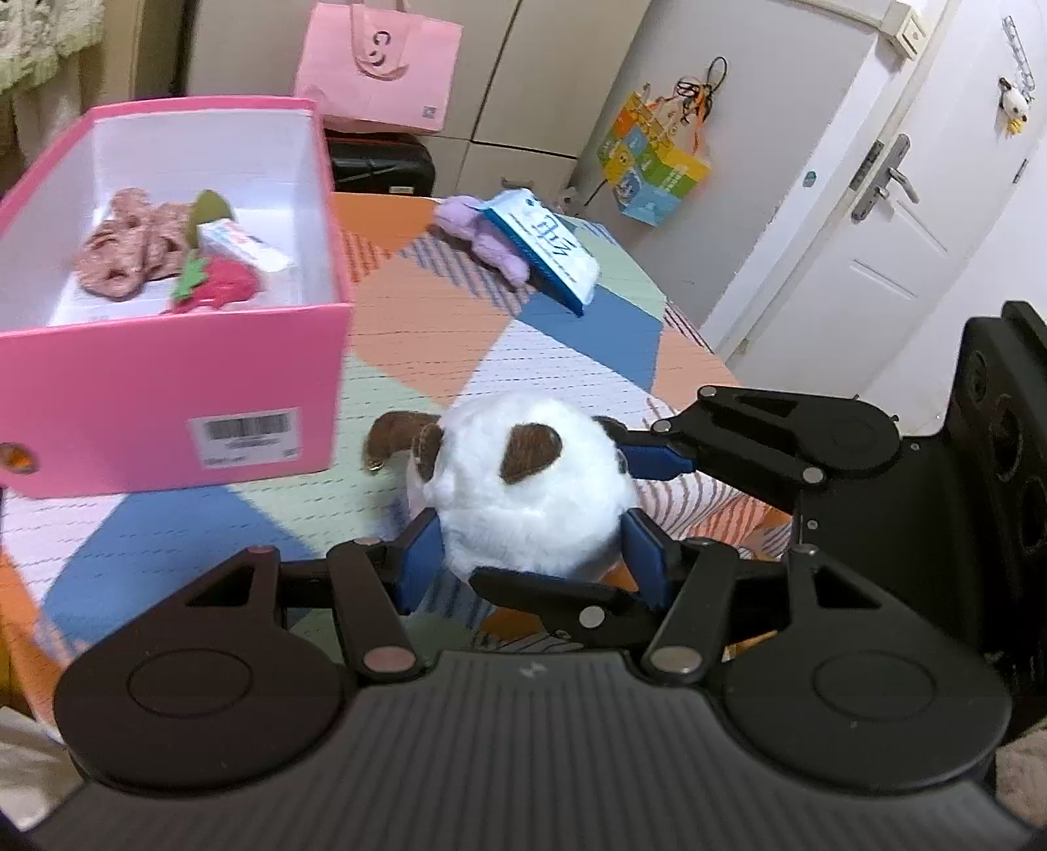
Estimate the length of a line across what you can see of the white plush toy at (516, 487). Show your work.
Physical size ≈ 7.7 cm
Opposite edges: (407, 487), (634, 487)
Apparent size = 634 - 407 = 227 px
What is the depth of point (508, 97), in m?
1.04
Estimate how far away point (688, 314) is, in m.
1.01
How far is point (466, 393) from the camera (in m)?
0.32
